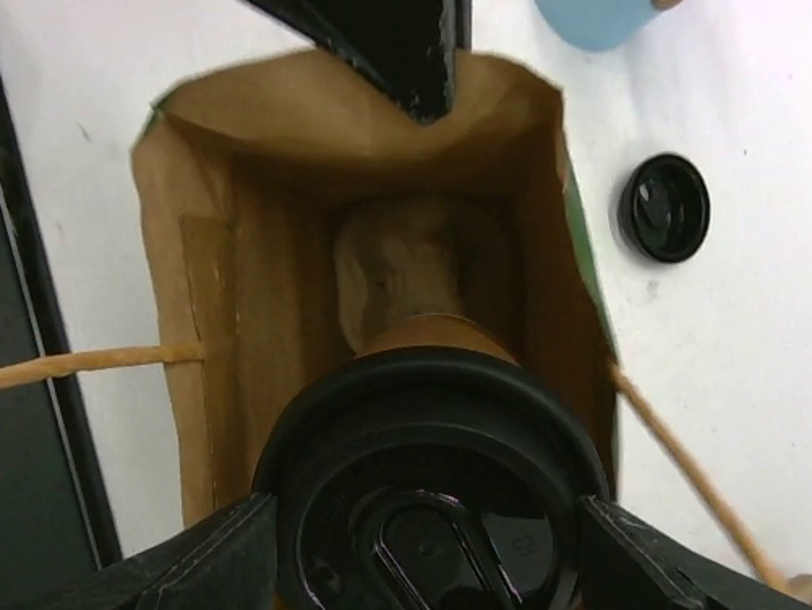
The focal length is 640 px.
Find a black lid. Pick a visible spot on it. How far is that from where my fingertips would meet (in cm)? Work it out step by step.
Where the fingertips would meet: pixel (415, 467), depth ~ 14.9 cm
Black lid: pixel (663, 206), depth ~ 54.0 cm
Forward = object depth - fingertip depth = 54.0 - 14.9 = 39.1 cm
Right of the fingertips ~ 20.4 cm
Down from the fingertips ~ -17.2 cm
Distance = sqrt(forward**2 + right**2 + down**2) = sqrt(39.1**2 + 20.4**2 + (-17.2)**2) = 47.3 cm
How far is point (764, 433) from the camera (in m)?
0.597
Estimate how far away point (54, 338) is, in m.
0.379
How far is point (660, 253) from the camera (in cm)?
52.3
